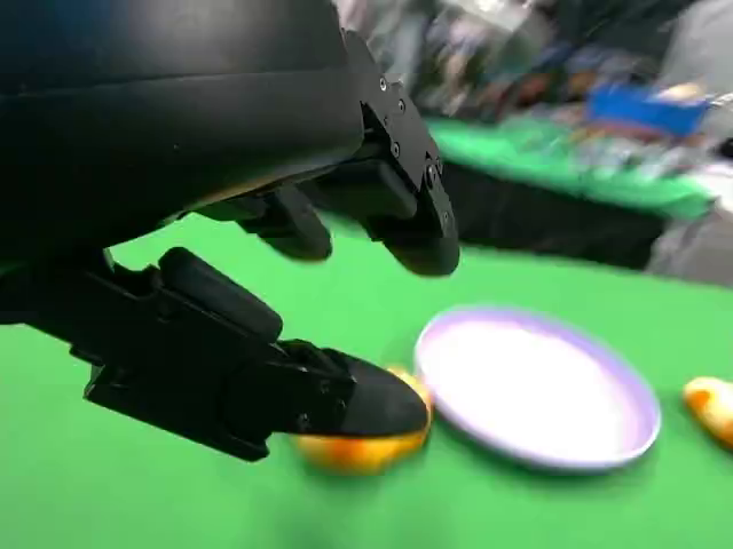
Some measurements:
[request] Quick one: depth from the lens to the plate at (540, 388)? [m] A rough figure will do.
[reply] 0.39 meters
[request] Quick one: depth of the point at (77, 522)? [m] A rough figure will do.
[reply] 0.24 meters
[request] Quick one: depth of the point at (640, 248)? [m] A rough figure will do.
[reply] 1.01 meters
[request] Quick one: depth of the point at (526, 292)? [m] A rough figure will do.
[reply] 0.59 meters
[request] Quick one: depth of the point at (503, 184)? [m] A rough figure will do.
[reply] 0.99 meters
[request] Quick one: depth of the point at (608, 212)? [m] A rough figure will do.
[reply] 0.99 meters
